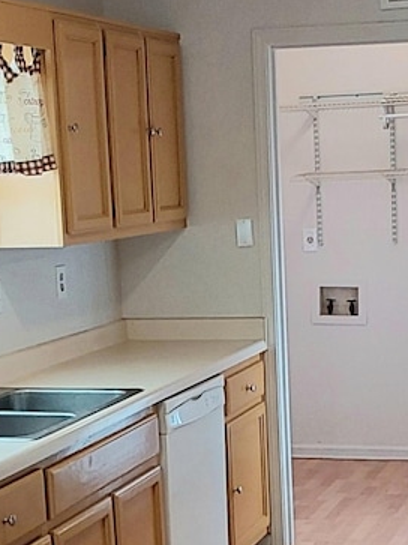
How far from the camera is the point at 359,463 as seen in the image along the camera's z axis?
684 centimetres

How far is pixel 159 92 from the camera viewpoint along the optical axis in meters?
5.09

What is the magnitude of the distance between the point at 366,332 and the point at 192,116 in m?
1.99

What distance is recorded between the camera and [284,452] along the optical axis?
534 cm

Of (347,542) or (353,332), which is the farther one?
(353,332)

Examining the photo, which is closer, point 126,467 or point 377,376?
point 126,467

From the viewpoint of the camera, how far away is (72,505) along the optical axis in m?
3.56

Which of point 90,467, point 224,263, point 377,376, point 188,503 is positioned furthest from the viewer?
point 377,376

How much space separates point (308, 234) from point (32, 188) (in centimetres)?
279

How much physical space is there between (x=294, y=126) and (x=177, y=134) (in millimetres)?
1734

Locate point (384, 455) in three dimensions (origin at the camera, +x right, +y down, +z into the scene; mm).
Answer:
(969, 978, 6865)

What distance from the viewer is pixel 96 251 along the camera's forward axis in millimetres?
5266

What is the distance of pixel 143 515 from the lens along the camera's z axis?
13.4 feet

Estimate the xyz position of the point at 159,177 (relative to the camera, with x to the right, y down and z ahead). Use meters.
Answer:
(-0.17, -0.36, 5.08)

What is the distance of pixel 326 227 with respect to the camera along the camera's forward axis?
270 inches

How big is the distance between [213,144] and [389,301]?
6.08ft

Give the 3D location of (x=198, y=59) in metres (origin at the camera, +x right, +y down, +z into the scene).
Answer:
(-0.02, -0.84, 5.29)

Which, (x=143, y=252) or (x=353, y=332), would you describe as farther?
(x=353, y=332)

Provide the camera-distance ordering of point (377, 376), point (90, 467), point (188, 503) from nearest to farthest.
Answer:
point (90, 467), point (188, 503), point (377, 376)

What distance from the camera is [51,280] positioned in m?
4.86

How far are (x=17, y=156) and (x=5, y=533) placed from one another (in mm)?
1396

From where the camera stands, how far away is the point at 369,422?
6891 mm

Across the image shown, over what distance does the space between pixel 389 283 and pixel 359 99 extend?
0.94 m
